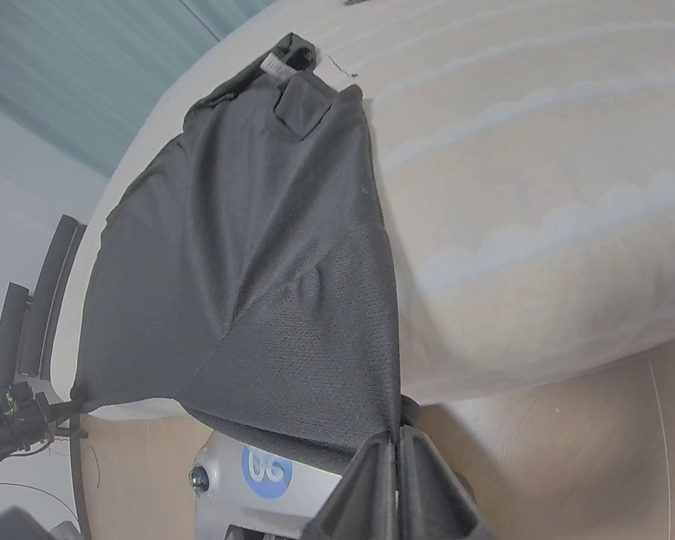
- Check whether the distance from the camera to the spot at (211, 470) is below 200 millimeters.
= no
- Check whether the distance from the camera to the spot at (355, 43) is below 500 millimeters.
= yes
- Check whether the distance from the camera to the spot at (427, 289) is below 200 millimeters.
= yes
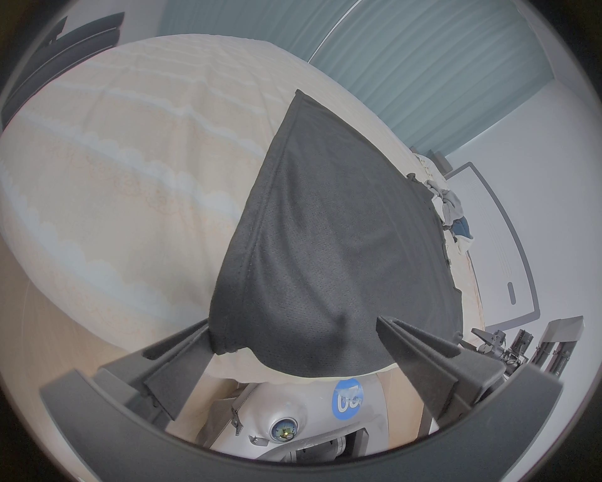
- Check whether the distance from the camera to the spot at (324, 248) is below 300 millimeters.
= yes
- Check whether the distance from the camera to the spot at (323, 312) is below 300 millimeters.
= yes
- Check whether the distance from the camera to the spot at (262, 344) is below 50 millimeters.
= no
